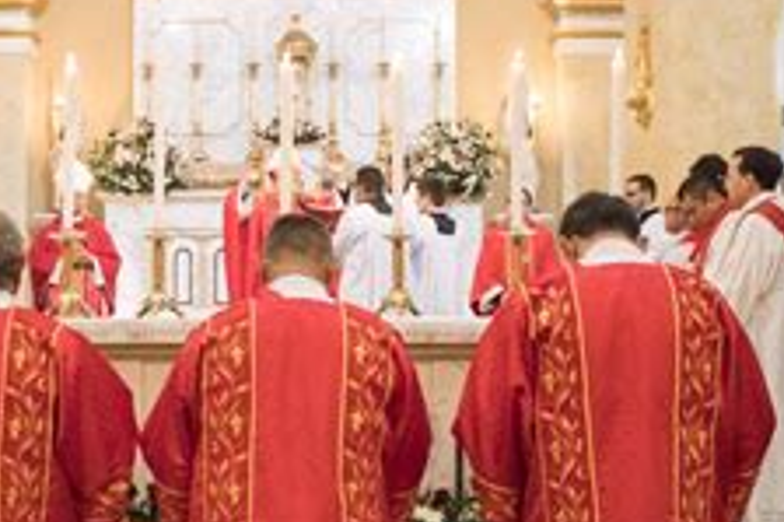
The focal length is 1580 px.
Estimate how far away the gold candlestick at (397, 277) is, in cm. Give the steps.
Edge pixels: (396, 227), (401, 316)
True size: about 33.8 cm
Apparent size = sqrt((401 - 396)^2 + (316 - 227)^2) = 89 px
Depth = focal length * true size / apparent size = 1580 * 33.8 / 89 = 600.0 cm
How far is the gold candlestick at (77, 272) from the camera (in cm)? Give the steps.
Edge pixels: (69, 228), (75, 317)
True size: about 33.8 cm
Apparent size = sqrt((75 - 69)^2 + (317 - 228)^2) = 89 px
Depth = focal length * true size / apparent size = 1580 * 33.8 / 89 = 600.0 cm
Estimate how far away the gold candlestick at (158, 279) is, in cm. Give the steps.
Edge pixels: (155, 228), (160, 317)
True size: about 34.3 cm
Apparent size = sqrt((160 - 155)^2 + (317 - 228)^2) = 89 px
Depth = focal length * true size / apparent size = 1580 * 34.3 / 89 = 608.9 cm
